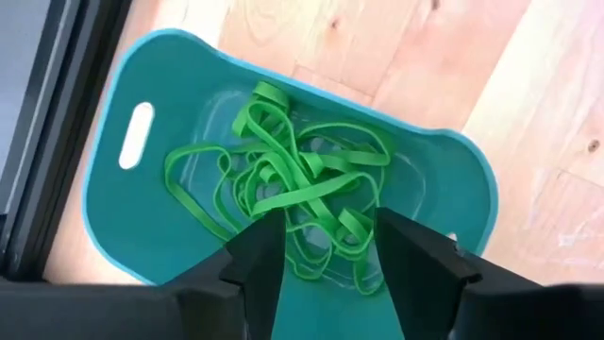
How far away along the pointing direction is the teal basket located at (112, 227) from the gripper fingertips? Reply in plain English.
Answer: The fingertips would come level with the teal basket located at (112, 227) after a forward move of 25 mm.
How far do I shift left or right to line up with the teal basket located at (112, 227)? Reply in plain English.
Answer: With respect to the gripper tips, the lateral displacement of the teal basket located at (112, 227) is 98 mm to the left.
